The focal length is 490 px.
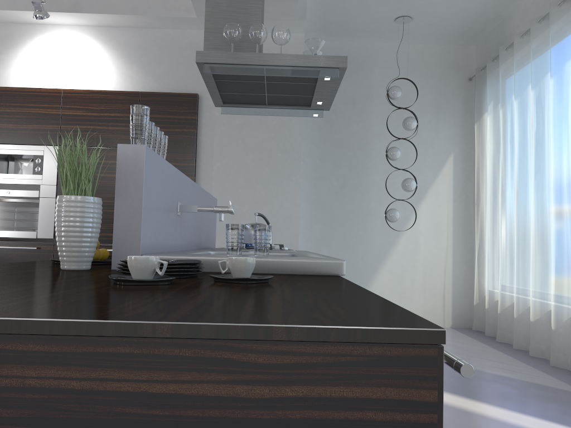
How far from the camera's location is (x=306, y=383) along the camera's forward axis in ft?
2.16

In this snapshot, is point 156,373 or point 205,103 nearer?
point 156,373

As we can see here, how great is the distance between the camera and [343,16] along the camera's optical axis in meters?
5.50

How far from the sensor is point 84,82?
17.1 ft

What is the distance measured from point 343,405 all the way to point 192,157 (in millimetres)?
4657

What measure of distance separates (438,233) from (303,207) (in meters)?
1.68

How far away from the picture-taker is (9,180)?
16.6 feet

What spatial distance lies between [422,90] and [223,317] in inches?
236

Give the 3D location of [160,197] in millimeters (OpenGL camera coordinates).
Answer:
(-509, 69, -2011)

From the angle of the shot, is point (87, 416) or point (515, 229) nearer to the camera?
point (87, 416)

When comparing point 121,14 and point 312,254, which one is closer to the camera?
point 312,254

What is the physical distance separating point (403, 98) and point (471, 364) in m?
3.36

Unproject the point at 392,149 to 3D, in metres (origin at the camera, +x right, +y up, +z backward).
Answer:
(1.17, 0.70, -5.37)

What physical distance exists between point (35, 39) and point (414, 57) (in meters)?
4.36

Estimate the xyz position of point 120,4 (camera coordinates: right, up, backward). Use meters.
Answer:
(-1.66, 2.10, -4.95)

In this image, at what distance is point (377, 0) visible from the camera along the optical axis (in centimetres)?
513

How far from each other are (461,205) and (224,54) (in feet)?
13.5

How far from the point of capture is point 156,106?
5144mm

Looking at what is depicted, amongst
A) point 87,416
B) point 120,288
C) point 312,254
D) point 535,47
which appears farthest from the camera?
point 535,47

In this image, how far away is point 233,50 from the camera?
3.25 meters

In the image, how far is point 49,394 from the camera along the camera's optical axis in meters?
0.65

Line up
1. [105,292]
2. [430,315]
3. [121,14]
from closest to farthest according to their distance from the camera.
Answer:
1. [105,292]
2. [121,14]
3. [430,315]

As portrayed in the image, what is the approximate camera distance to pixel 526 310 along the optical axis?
15.3 ft
